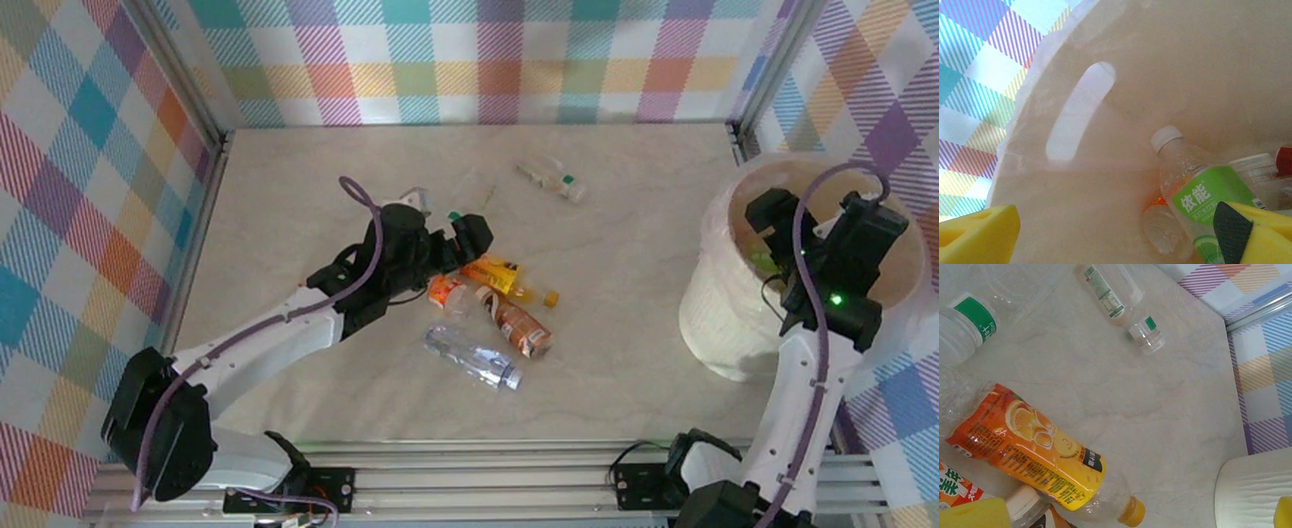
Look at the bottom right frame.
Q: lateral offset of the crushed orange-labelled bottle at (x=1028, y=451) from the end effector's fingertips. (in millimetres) 89 to the left
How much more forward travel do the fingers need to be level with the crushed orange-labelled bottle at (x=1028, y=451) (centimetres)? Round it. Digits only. 11
